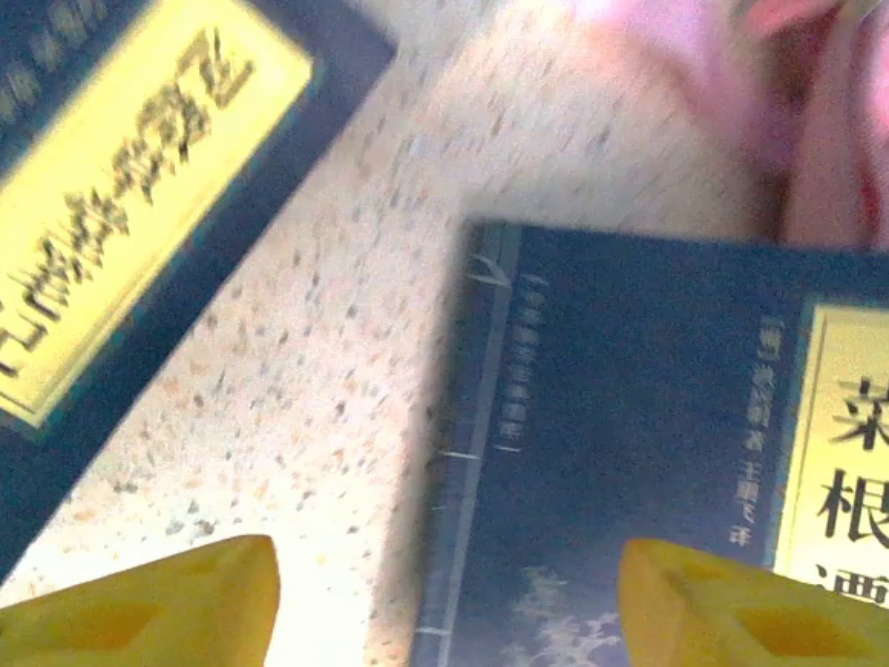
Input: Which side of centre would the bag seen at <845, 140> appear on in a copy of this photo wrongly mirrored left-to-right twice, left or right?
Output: Right.
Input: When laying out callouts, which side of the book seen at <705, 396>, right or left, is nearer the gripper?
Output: Left.
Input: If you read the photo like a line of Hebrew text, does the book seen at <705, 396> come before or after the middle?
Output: Before.
